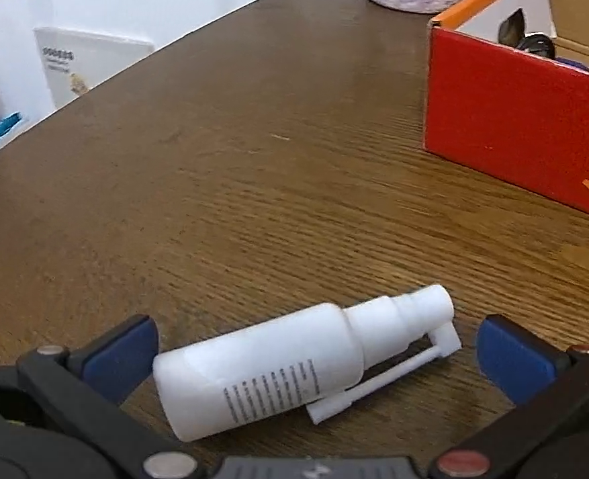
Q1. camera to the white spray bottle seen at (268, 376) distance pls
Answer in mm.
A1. That's 139 millimetres.

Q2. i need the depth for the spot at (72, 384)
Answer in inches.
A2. 3 inches, roughly.

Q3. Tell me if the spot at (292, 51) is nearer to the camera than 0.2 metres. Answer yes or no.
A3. no

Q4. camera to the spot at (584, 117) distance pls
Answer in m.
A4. It's roughly 0.18 metres from the lens.

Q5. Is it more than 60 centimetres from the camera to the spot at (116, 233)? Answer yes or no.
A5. no

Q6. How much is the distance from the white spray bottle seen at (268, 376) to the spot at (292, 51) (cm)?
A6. My estimate is 29 centimetres.

